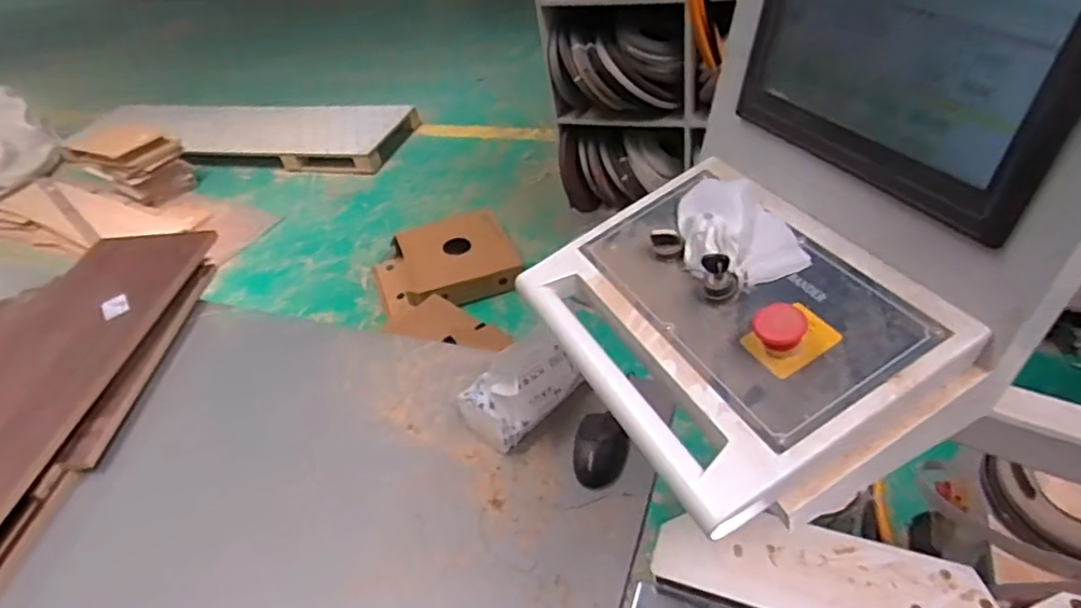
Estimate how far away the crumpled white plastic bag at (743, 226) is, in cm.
58.8
